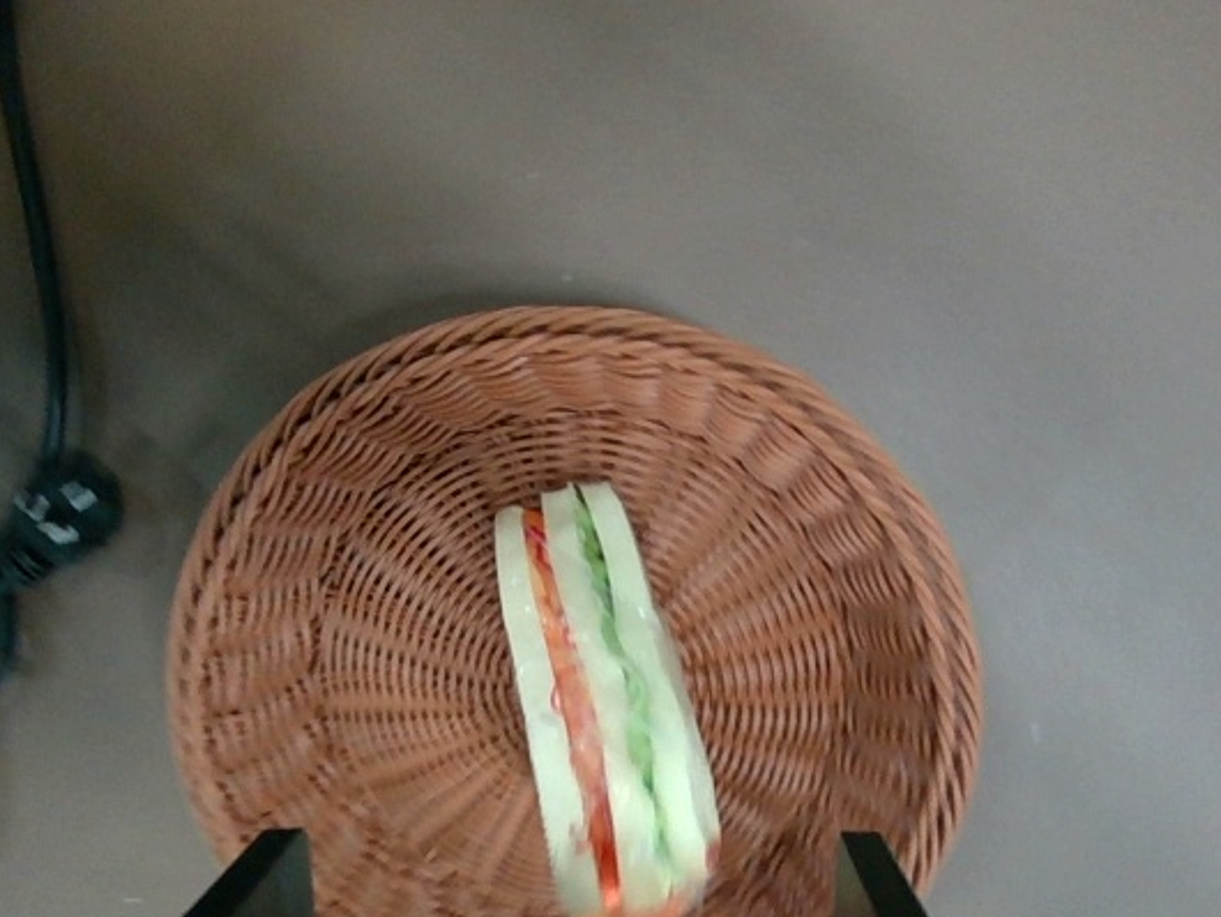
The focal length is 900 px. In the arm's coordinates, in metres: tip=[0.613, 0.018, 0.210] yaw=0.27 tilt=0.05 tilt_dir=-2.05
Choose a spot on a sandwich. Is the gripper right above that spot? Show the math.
Sandwich: pixel (602, 710)
Going straight down, the gripper lands at: (620, 640)
Offset right in the image: about -0.005 m
Offset up in the image: about -0.017 m
Image right, in the arm's axes = (cos(yaw), sin(yaw)) = (cos(0.27), sin(0.27)) = (0.964, 0.267)
Image up, in the arm's axes = (-sin(yaw), cos(yaw)) = (-0.267, 0.964)
Move = offset right * image right + offset up * image up = -0.005 * (0.964, 0.267) + (-0.017) * (-0.267, 0.964) = (0.000, -0.018) m
New position = tip + move = (0.613, 0.018) + (0.000, -0.018) = (0.613, 0.000) m
Length of the move = sqrt(0.000^2 + (-0.018)^2) = 0.018 m
Lined up (within 0.02 m)? 0.018 < 0.02, so yes
